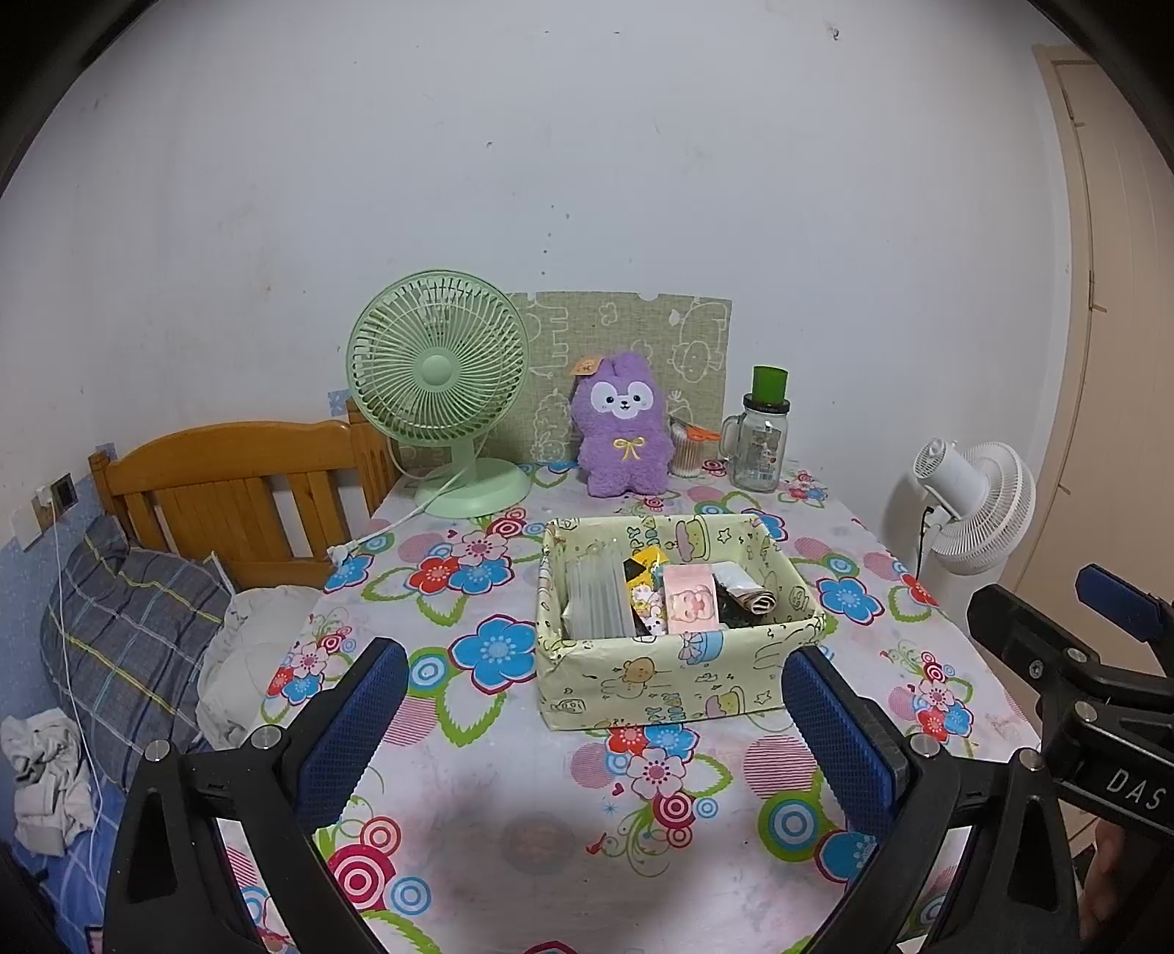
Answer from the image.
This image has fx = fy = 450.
After rotating the picture half a turn, is the purple plush bunny on the left or right of the green desk fan? Return JSON.
=> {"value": "left"}
If something were placed exactly halfway between the purple plush bunny and the green desk fan, would it appear to the left of the purple plush bunny? Return JSON.
=> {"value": "yes"}
Is the wooden headboard at (x=235, y=485)'s pixel x-coordinate less than half the image width? Return JSON.
=> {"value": "yes"}
